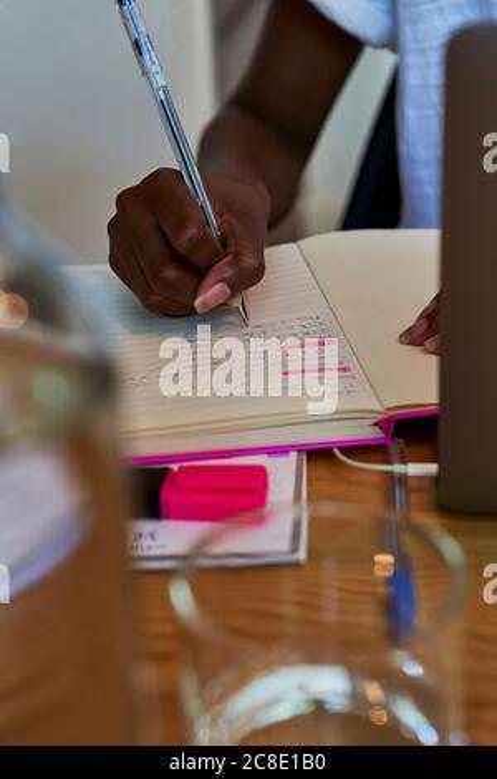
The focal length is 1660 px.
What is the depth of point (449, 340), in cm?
64.4
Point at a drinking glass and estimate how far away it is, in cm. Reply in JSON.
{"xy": [323, 637], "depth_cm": 50.7}
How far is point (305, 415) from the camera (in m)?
0.71
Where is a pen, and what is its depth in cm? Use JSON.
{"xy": [400, 556], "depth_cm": 58.4}
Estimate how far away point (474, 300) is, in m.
0.64
